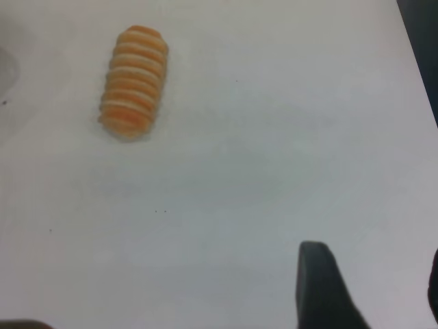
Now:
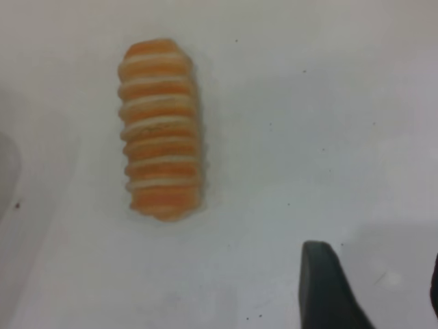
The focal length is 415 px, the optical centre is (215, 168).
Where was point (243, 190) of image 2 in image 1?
[177, 136]
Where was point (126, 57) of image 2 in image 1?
[128, 30]
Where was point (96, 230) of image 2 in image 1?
[62, 134]
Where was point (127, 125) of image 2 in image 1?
[114, 68]
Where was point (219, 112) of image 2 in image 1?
[176, 87]
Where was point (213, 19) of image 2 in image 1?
[190, 34]
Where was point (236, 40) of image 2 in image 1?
[200, 50]
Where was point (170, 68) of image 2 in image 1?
[155, 46]
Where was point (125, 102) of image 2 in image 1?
[117, 55]
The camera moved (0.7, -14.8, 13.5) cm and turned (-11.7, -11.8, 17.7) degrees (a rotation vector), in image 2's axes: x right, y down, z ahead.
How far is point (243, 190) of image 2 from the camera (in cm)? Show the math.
In image 1: (177, 136)
Lens distortion: small
Corrected for the turn = (177, 136) rotated by (11.7, 11.8, -17.7) degrees = (240, 50)
Disparity in y = 50 - 190 = -140 px
Pixels from centre = 50 - 168 = -118 px
Depth = (focal length * move down - pixels from centre * move ahead) / disparity = (415 * (-14.8) - (-118) * 13.5) / (-140) = (-6142 - (-1593)) / (-140) = -4549 / (-140) = 32.5 cm
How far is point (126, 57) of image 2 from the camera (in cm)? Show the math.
In image 1: (128, 30)
Lens distortion: small
Corrected for the turn = (128, 30) rotated by (11.7, 11.8, -17.7) degrees = (157, -42)
Disparity in y = -42 - 57 = -99 px
Pixels from centre = -42 - 168 = -210 px
Depth = (focal length * move down - pixels from centre * move ahead) / disparity = (415 * (-14.8) - (-210) * 13.5) / (-99) = (-6142 - (-2835)) / (-99) = -3307 / (-99) = 33.4 cm
